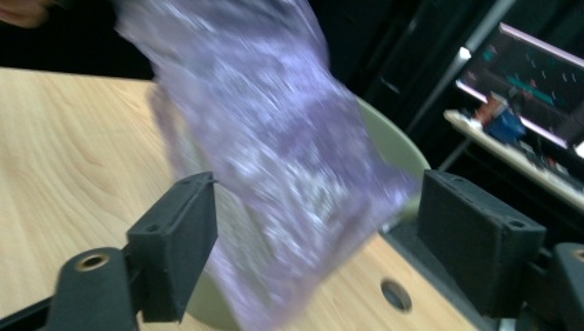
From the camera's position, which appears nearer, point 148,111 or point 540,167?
point 148,111

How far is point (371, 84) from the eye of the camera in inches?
59.65

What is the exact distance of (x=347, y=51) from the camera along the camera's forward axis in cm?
149.4

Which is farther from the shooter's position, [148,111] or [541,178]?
[541,178]

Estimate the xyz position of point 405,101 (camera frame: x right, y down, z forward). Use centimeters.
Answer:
(77.9, -43.7, 203.7)

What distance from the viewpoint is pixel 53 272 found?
24.2cm

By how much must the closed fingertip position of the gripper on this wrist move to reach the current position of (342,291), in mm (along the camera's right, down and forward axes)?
(55, 150, 259)

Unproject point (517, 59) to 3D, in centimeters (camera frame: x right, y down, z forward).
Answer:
(112.7, -52.6, 148.3)

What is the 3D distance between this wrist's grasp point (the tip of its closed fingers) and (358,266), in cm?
35.0

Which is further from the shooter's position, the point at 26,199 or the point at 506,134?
the point at 506,134

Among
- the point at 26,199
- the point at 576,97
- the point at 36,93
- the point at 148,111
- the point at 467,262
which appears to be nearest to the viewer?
the point at 467,262

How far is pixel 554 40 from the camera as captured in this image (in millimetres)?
1468

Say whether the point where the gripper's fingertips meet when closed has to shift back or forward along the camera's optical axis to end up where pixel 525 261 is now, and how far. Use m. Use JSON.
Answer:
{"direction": "back", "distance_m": 0.047}

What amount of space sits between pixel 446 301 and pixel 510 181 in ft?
5.249

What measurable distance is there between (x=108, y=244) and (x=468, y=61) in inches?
73.17

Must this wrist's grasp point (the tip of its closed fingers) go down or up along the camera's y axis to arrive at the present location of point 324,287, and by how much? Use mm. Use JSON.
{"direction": "down", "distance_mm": 142}

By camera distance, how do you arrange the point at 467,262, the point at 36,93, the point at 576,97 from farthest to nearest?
the point at 576,97, the point at 36,93, the point at 467,262

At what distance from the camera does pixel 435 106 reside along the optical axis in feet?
6.181

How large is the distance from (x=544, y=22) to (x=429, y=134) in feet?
2.552

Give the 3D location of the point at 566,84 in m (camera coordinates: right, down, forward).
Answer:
(1.300, -0.381, 1.405)

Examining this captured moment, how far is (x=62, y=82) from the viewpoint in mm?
444

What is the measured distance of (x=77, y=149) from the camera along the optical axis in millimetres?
356

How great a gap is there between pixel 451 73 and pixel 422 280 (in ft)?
5.700

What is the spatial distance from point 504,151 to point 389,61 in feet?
2.130

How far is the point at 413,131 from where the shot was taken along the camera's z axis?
6.507ft

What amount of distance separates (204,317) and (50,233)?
0.157m

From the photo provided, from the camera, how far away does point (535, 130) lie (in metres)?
1.495
